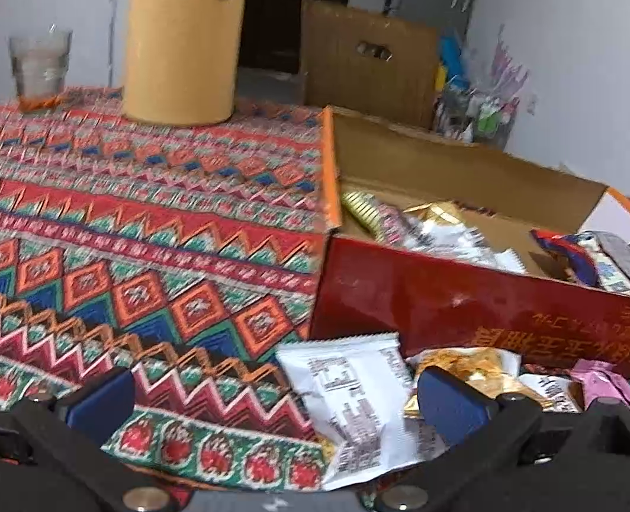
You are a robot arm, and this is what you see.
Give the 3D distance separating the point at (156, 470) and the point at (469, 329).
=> About 17 centimeters.
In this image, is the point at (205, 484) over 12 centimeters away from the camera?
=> Yes.
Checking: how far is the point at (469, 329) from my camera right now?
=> About 22 centimeters.
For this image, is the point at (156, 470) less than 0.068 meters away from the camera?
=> No.
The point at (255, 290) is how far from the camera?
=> About 26 centimeters.
